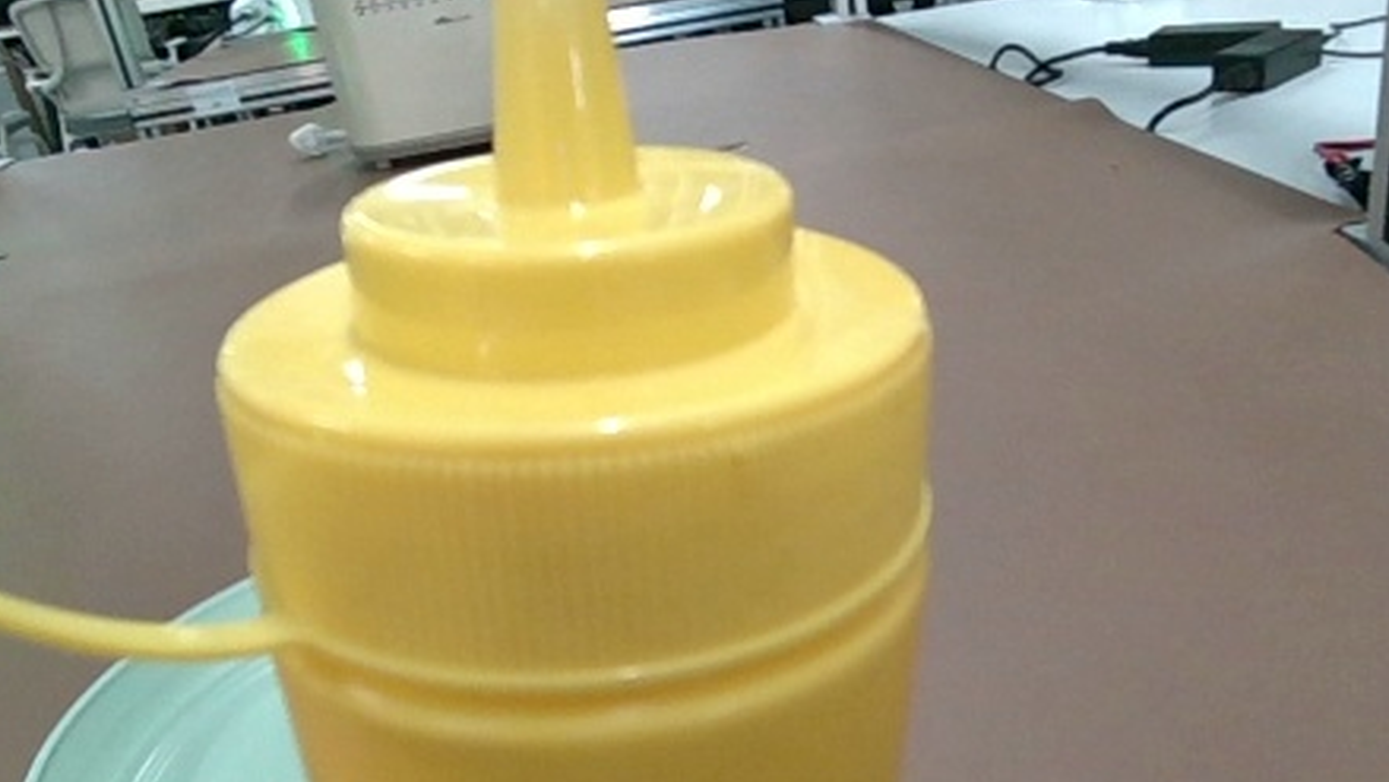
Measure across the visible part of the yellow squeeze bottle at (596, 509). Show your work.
Actual size ≈ 5.3 cm
Opposite edges: (245, 509), (925, 509)
Size in pixels = 925 - 245 = 680 px
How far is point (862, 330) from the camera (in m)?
0.09
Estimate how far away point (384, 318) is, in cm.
9.0
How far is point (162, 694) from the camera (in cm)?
38.3
